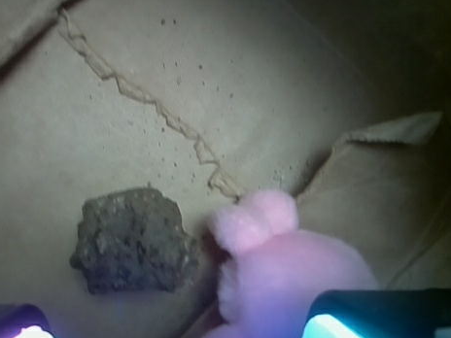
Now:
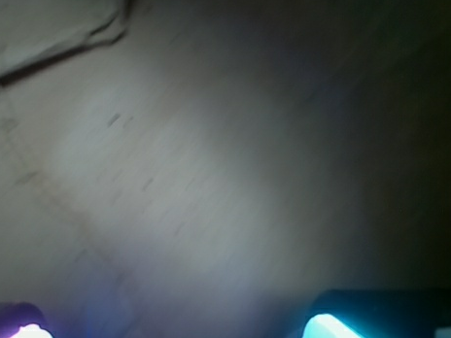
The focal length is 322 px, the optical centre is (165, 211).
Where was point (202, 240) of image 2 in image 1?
[249, 104]
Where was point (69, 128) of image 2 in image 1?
[131, 33]
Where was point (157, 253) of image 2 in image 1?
[218, 119]
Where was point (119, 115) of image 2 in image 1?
[167, 17]
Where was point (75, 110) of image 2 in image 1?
[132, 18]
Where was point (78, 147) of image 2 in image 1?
[141, 47]
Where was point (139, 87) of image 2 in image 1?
out of view
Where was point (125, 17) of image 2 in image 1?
out of view
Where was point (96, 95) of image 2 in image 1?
[147, 4]
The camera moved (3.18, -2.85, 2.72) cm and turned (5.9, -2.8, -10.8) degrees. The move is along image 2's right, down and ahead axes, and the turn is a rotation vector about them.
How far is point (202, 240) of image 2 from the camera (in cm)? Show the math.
In image 1: (249, 104)
Lens distortion: small
Corrected for the turn = (249, 104) rotated by (-5.9, 2.8, 10.8) degrees = (279, 157)
Disparity in y = 157 - 240 = -83 px
Pixels from centre = 157 - 211 = -54 px
Depth = (focal length * move down - pixels from centre * move ahead) / disparity = (322 * (-2.85) - (-54) * 2.72) / (-83) = (-917.7 - (-146.88)) / (-83) = -770.82 / (-83) = 9.3 cm
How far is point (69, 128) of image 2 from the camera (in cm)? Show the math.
In image 1: (131, 33)
Lens distortion: small
Corrected for the turn = (131, 33) rotated by (-5.9, 2.8, 10.8) degrees = (177, 73)
Disparity in x = 177 - 69 = 108 px
Pixels from centre = 177 - 165 = 12 px
Depth = (focal length * move right - pixels from centre * move ahead) / disparity = (322 * 3.18 - 12 * 2.72) / 108 = (1023.96 - 32.64) / 108 = 991.32 / 108 = 9.2 cm
